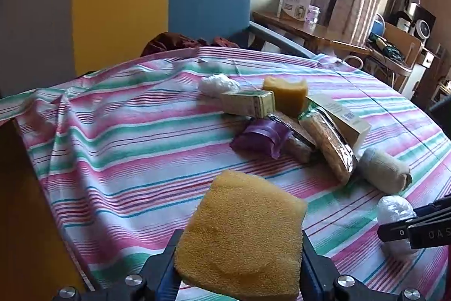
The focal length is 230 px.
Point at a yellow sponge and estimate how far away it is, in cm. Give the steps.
Pixel: (244, 241)
Edge pixels: (189, 219), (302, 256)
Size in the image = √((302 − 189)² + (256 − 219)²) = 119 px
Actual size ≈ 5.7 cm
Depth = focal length × actual size ÷ size in the image = 230 × 5.7 ÷ 119 = 11.0 cm
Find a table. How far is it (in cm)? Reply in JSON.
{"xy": [118, 150], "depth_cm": 24.5}
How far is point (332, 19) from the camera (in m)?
1.282
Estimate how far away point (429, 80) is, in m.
1.779
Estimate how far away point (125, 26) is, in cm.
67.3
